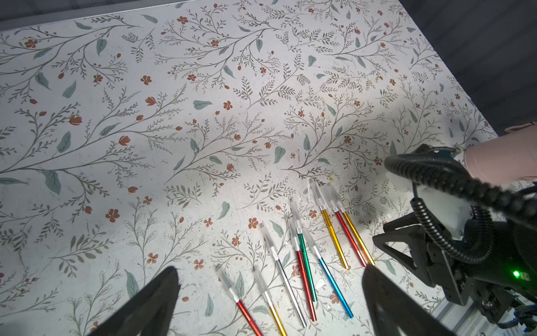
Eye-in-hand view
What side-to-side motion aligns the claw with the cap located at (261, 225)?
Answer: Roughly 0.9 centimetres to the left for the cap located at (261, 225).
If I'm looking through this camera, how far away is the cap located at (261, 225)?
Answer: About 30.0 centimetres.
